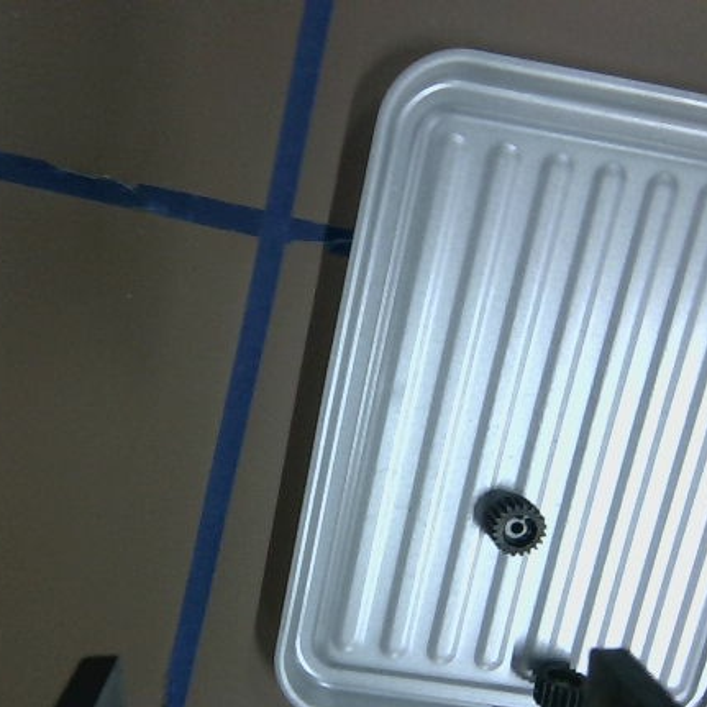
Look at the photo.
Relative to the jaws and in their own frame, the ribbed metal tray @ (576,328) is 9.6 centimetres right, 6.7 centimetres up and 14.0 centimetres forward.
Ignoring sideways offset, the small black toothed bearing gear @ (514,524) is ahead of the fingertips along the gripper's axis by 14.3 centimetres.
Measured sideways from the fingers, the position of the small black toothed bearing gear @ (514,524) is 7.5 centimetres right.
